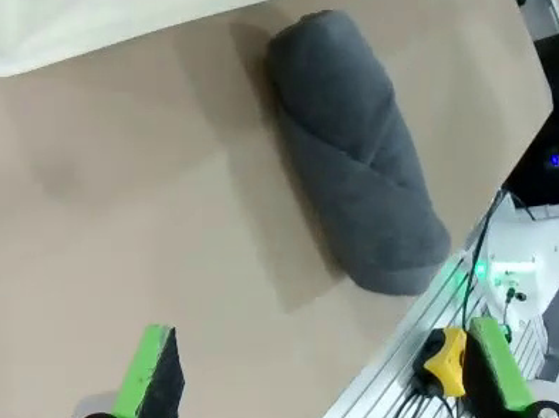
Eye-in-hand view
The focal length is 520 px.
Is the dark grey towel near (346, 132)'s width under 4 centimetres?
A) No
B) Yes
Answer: A
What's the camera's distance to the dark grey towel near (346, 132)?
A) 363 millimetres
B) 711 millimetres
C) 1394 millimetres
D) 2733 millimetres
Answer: A
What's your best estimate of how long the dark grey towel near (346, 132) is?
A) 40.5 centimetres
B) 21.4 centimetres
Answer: B
